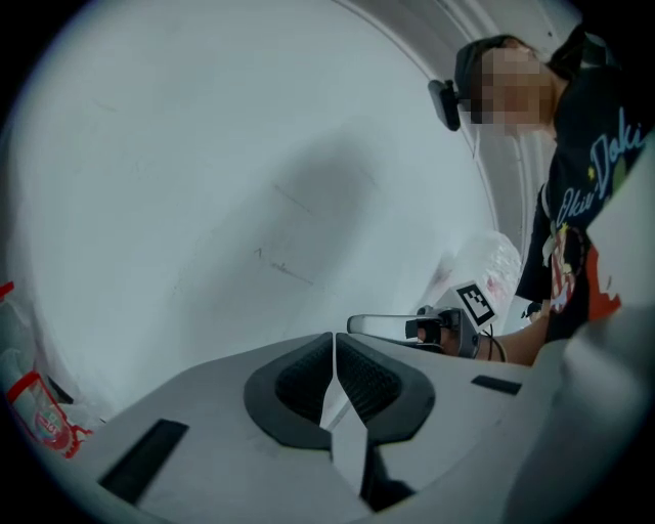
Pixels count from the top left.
> What distance separates pixel (x=344, y=296) from pixel (x=297, y=131) in cm?
40.1 centimetres
> What distance separates pixel (x=370, y=144) from pixel (x=279, y=226) in cm?
34.1 centimetres
> What distance separates pixel (x=278, y=242) from pixel (x=185, y=243) in cm?
17.9 centimetres
> Pixel (x=279, y=226) — depth in cm?
29.4 centimetres
> what is distance of pixel (x=344, y=296) to the camera
Give it in cm.
37.0 centimetres
> Tell me the distance between the camera and pixel (x=256, y=214). Give it in cm.
27.2 centimetres
